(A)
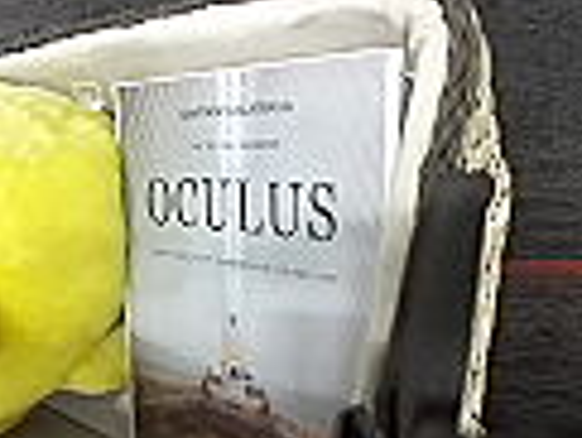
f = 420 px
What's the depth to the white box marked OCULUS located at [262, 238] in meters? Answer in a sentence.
The scene depth at the white box marked OCULUS located at [262, 238] is 0.201 metres.

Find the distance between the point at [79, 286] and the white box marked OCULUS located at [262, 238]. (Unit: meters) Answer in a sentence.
The distance from the point at [79, 286] to the white box marked OCULUS located at [262, 238] is 0.116 metres.

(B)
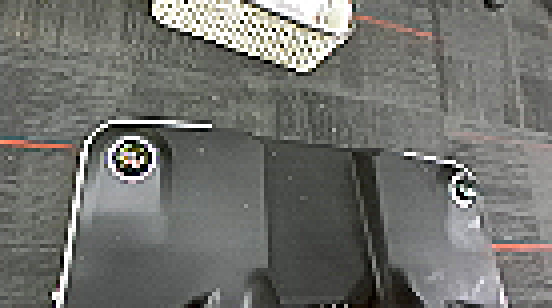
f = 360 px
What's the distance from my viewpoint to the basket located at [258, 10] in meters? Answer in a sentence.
Measured from the camera, the basket located at [258, 10] is 0.680 metres away.

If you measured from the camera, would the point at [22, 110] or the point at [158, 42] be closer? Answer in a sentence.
Of the two, the point at [22, 110] and the point at [158, 42], the one nearest the camera is the point at [22, 110].

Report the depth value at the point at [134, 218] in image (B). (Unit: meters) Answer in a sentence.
Measured from the camera, the point at [134, 218] in image (B) is 0.401 metres away.

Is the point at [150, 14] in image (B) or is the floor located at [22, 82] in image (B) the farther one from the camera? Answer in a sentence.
Measured from the camera, the farther of the point at [150, 14] in image (B) and the floor located at [22, 82] in image (B) is the point at [150, 14] in image (B).

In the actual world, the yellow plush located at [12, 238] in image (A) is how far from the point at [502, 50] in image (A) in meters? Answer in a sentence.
A string stretched from the yellow plush located at [12, 238] in image (A) to the point at [502, 50] in image (A) would measure 0.336 metres.

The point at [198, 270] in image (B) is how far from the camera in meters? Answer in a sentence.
In camera coordinates, the point at [198, 270] in image (B) has a depth of 0.412 metres.

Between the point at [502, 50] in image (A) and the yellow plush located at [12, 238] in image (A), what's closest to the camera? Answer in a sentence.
Of the two, the point at [502, 50] in image (A) and the yellow plush located at [12, 238] in image (A), the one nearest the camera is the yellow plush located at [12, 238] in image (A).

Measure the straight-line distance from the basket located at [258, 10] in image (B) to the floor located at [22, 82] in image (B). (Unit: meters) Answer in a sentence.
The basket located at [258, 10] in image (B) and the floor located at [22, 82] in image (B) sit about 0.448 metres from each other.

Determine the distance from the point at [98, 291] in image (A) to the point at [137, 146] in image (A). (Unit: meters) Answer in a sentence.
The straight-line distance between the point at [98, 291] in image (A) and the point at [137, 146] in image (A) is 0.088 metres.

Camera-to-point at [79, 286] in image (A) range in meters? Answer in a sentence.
The point at [79, 286] in image (A) appears at a camera distance of 0.240 metres.

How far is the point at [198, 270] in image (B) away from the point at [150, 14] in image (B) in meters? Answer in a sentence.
The Euclidean distance from the point at [198, 270] in image (B) to the point at [150, 14] in image (B) measures 0.581 metres.

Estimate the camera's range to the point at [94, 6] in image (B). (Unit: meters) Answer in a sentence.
The point at [94, 6] in image (B) is at a depth of 0.708 metres.

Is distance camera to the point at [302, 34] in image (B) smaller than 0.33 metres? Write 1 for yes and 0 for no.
0

